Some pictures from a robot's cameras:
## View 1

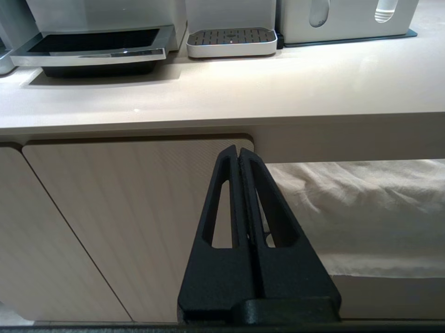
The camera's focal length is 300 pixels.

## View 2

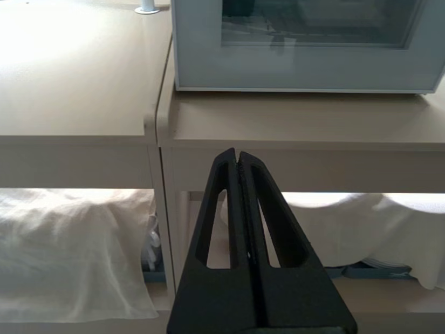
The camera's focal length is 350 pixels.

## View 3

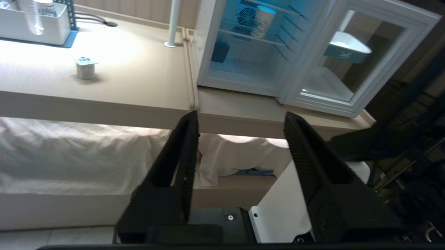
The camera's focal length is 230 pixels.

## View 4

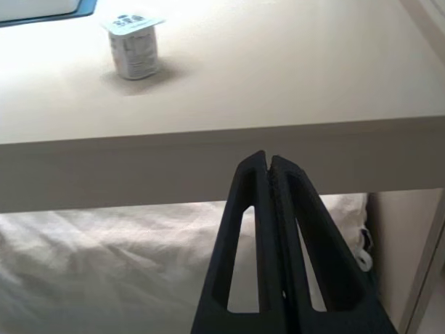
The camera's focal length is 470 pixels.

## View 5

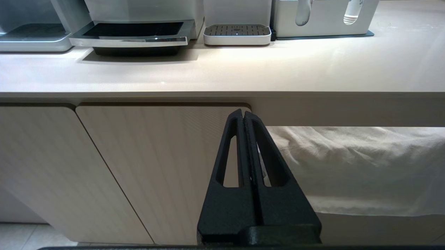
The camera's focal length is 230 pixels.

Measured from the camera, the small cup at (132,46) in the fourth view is 51.0 cm away.
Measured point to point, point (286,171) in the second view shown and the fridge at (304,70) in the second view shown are 14.3 cm apart.
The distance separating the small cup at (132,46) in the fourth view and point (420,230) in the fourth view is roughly 40.8 cm.
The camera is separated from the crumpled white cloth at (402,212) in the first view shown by 78.5 cm.
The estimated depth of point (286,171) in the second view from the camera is 48.7 cm.
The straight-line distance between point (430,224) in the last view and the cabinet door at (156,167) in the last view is 102.2 cm.
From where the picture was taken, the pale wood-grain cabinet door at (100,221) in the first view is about 65.0 cm away.
